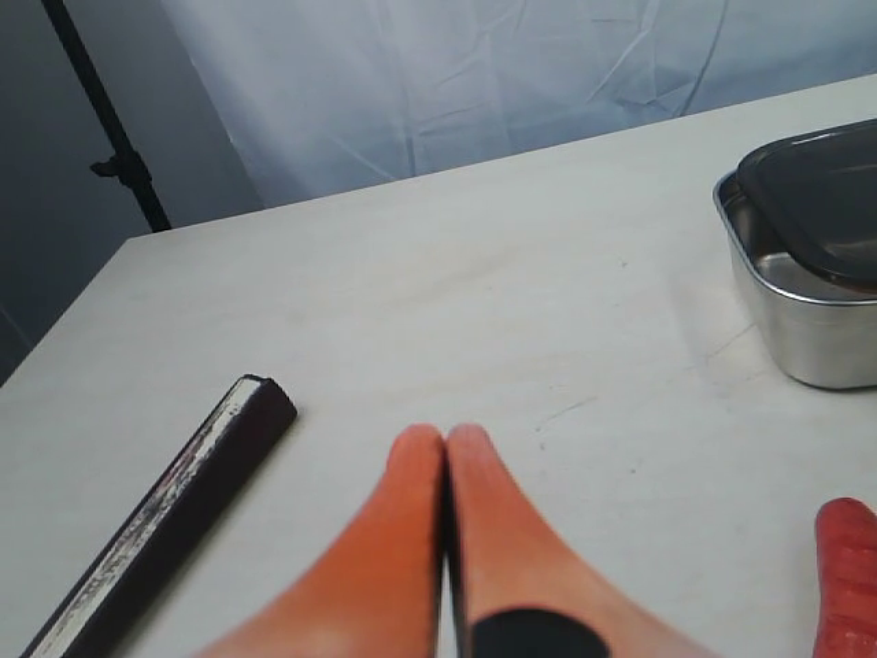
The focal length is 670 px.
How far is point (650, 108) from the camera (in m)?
0.719
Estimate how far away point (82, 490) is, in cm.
42.0
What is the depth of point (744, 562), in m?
0.278
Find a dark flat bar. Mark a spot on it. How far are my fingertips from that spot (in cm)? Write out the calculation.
Where the fingertips would meet: pixel (445, 478), depth ~ 12.0 cm
Dark flat bar: pixel (166, 521), depth ~ 34.7 cm
Forward = object depth - fingertip depth = 34.7 - 12.0 = 22.7 cm
Right of the fingertips ~ -13.9 cm
Down from the fingertips ~ 8.2 cm
Straight-line distance = sqrt(forward**2 + right**2 + down**2) = sqrt(22.7**2 + (-13.9)**2 + 8.2**2) = 27.9 cm
